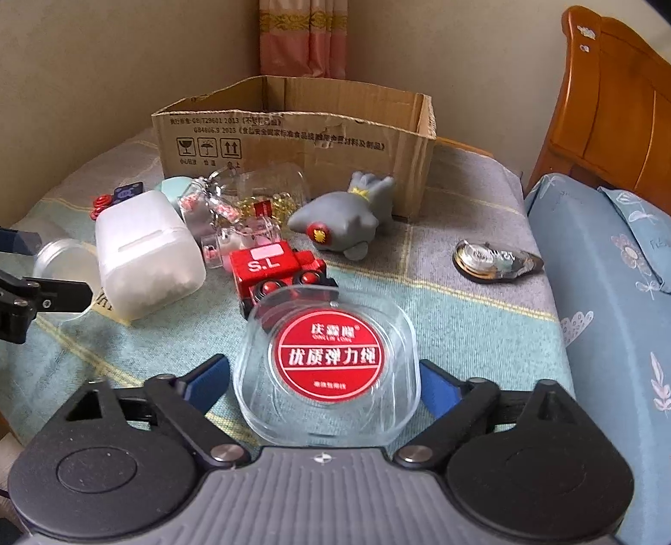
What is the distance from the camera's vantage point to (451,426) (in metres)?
0.07

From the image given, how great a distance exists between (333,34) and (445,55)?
0.39 metres

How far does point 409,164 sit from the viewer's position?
0.23m

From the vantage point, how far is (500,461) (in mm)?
48

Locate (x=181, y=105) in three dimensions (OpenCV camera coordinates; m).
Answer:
(-0.156, -0.175, 0.271)

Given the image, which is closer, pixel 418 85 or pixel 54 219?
pixel 54 219

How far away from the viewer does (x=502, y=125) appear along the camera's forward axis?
92.8 cm

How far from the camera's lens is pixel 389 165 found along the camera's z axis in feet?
0.76

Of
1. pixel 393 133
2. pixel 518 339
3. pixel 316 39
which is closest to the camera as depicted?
pixel 518 339

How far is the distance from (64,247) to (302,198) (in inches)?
6.57

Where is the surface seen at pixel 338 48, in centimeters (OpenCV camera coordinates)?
(1.5, -63.2, 74.2)

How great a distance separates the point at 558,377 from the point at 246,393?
0.623 feet

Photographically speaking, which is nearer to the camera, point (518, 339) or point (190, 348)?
point (190, 348)

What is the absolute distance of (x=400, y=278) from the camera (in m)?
0.22

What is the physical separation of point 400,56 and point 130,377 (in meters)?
1.13

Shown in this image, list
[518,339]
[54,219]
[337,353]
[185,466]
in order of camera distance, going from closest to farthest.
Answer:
[185,466], [337,353], [518,339], [54,219]

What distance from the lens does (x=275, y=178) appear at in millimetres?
224

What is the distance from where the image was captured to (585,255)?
0.51 metres

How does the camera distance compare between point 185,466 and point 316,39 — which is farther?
point 316,39

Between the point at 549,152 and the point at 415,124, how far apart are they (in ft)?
2.19

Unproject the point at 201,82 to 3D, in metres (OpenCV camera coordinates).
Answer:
(-0.303, -0.446, 0.598)

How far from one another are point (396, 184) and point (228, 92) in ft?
0.87

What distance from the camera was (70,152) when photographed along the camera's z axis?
34.6 centimetres
